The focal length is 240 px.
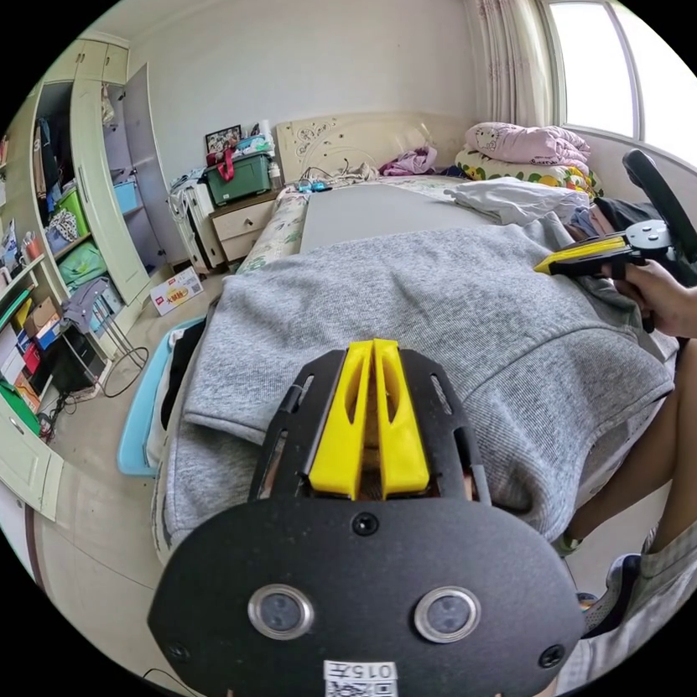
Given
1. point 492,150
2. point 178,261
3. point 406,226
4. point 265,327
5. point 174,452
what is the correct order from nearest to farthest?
point 174,452, point 265,327, point 406,226, point 492,150, point 178,261

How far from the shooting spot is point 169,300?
70.63 inches

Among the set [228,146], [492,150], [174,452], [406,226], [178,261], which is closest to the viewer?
[174,452]

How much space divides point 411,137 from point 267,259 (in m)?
2.686

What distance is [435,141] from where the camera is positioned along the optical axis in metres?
1.950

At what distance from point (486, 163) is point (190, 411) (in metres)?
2.345

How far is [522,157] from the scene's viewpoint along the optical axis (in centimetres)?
103.1

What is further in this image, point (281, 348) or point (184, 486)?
point (281, 348)

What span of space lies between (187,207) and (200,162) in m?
0.759

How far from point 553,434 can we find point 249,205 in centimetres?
229.2

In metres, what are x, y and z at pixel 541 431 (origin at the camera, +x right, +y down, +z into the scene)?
(0.133, 0.060, 0.124)

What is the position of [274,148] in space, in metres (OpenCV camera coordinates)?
(-0.828, -2.053, 1.874)

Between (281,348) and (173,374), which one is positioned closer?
(281,348)

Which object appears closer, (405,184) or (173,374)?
(173,374)

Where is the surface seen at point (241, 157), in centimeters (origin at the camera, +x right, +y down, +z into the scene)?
(-104.0, -172.8, 162.4)

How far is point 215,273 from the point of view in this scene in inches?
86.09

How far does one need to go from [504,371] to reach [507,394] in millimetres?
22

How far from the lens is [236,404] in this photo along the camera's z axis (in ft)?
0.630

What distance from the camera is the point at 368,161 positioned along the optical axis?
2040 millimetres

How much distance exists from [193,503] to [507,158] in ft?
7.502

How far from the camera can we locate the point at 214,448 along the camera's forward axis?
175 mm

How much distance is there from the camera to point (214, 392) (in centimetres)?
20.1

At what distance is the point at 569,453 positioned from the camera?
111 millimetres
